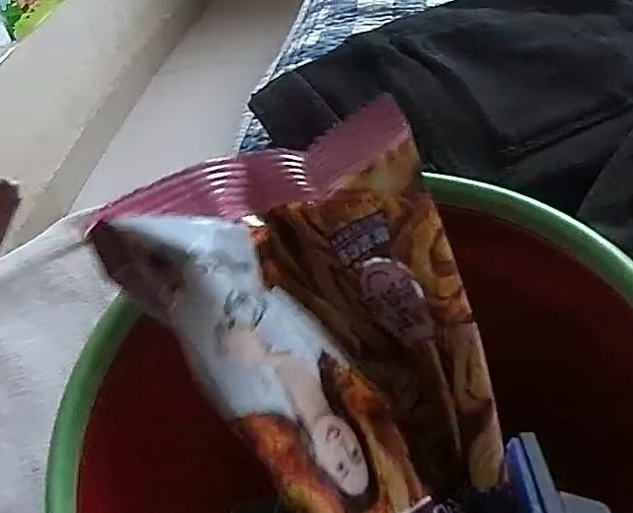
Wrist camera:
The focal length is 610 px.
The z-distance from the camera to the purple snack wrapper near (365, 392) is 10.3 cm.
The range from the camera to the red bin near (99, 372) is 24.1 cm.
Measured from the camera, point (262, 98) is 37.2 cm away.
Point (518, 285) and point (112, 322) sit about 17.5 cm from each other.
